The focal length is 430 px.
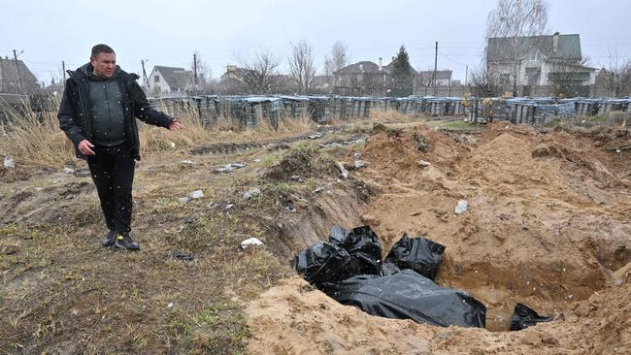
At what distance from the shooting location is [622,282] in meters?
3.66

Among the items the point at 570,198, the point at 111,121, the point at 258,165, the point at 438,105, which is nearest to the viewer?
the point at 111,121

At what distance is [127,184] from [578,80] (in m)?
28.6

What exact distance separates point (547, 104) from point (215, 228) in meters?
15.1

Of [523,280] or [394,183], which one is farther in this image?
[394,183]

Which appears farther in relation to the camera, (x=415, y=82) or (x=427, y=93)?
(x=415, y=82)

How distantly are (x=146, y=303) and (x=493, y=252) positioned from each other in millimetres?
3891

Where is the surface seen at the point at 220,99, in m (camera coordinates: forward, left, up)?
(13.34, 2.91, 2.40)

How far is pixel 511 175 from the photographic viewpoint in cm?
709

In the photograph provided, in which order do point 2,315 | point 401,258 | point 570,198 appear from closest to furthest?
point 2,315 < point 401,258 < point 570,198

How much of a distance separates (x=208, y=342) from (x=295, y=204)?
276 cm

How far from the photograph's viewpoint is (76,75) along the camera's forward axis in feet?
11.2

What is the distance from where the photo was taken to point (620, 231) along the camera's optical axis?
4984 millimetres

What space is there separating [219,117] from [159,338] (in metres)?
11.0

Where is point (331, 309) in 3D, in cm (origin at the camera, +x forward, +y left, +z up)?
(296, -11, -91)

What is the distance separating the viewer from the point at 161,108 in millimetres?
11297

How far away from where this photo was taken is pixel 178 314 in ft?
9.16

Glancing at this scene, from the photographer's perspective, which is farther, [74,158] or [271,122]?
[271,122]

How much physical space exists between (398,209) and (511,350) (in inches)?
135

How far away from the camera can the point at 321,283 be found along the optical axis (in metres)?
3.79

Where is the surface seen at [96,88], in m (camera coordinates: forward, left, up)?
(3.49, 1.76, 0.71)

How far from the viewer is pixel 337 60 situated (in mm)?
51906

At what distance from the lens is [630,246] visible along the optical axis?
4770 mm
